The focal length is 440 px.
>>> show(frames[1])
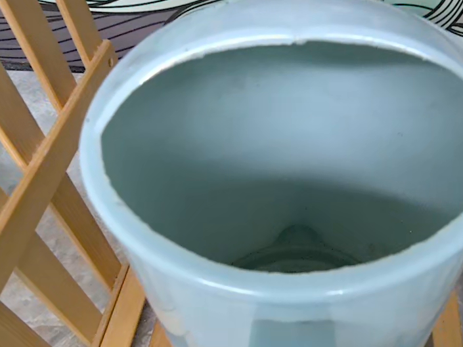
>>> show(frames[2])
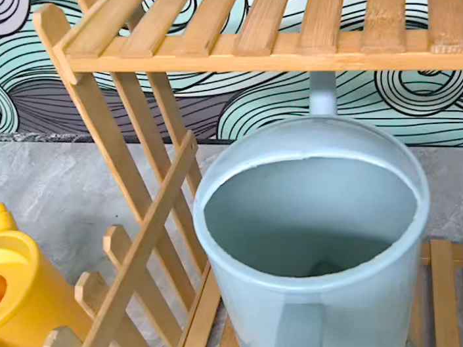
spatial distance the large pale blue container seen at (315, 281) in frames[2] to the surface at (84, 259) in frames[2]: 374 mm.
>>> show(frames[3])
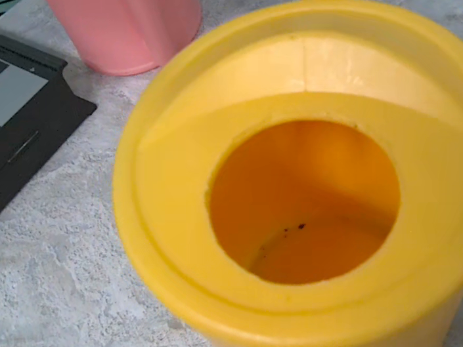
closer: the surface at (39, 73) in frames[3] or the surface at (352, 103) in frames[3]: The surface at (352, 103) in frames[3].
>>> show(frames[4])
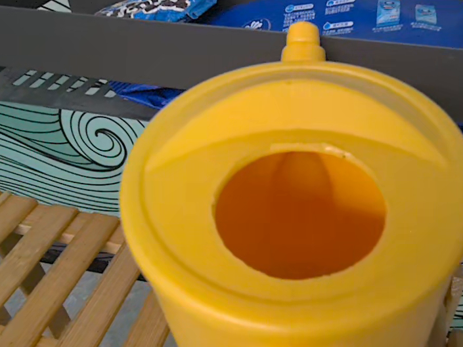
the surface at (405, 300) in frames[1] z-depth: 98 mm.
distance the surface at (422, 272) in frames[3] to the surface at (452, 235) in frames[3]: 10 mm.
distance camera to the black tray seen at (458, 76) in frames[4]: 200 mm.
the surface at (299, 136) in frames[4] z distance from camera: 122 mm.
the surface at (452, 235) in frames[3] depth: 85 mm.
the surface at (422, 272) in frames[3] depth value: 83 mm.
